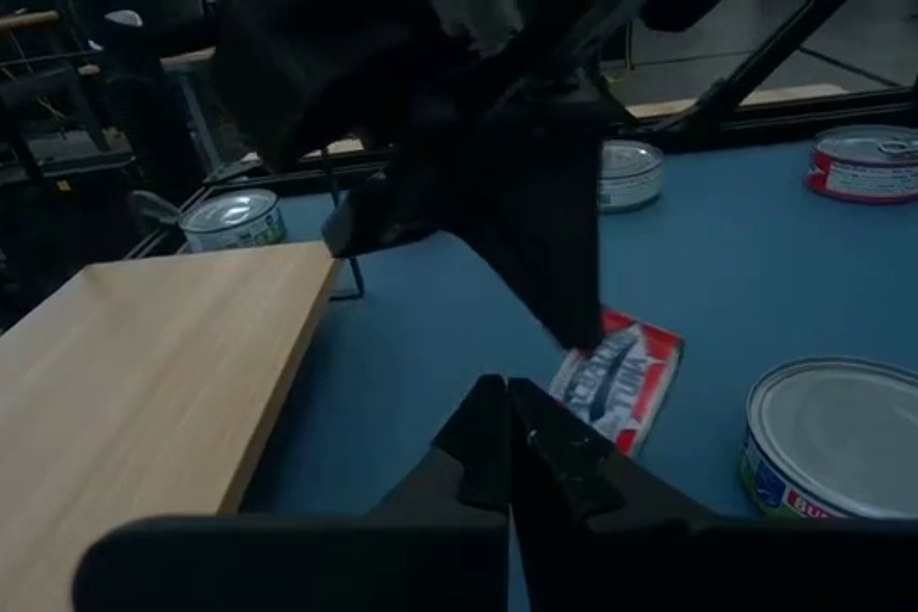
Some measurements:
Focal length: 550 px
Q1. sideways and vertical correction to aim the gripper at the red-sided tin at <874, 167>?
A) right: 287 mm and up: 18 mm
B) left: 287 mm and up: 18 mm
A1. A

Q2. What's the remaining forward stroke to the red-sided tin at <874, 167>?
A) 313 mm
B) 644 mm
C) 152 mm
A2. A

